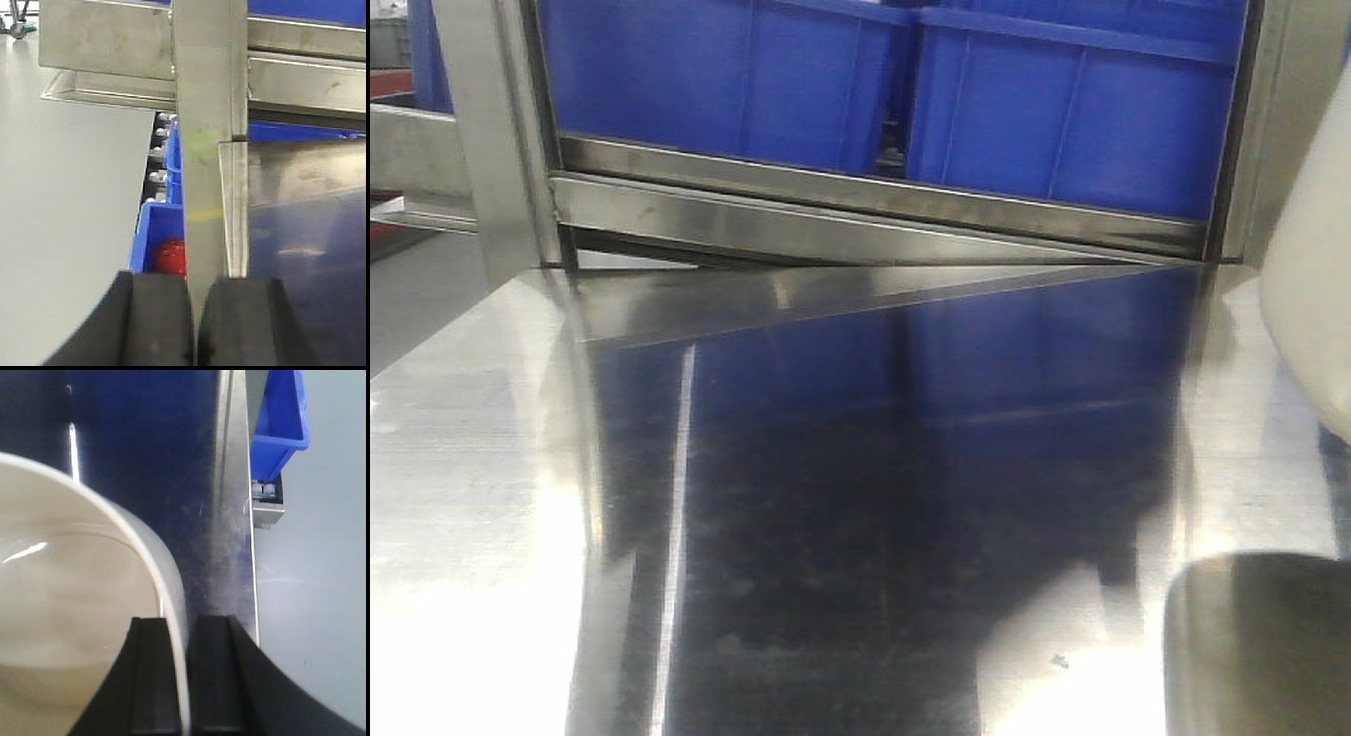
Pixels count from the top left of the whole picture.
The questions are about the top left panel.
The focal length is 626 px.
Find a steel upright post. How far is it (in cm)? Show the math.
Location: (207, 95)
Edges: (178, 115), (246, 112)
Apparent size = √((246 - 178)² + (115 - 112)²) = 68 px
Physical size ≈ 6.0 cm
Depth = focal length · physical size / apparent size = 626 · 6.0 / 68 = 55.2 cm
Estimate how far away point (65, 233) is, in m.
1.758
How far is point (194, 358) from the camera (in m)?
0.094
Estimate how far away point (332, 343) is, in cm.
30.6
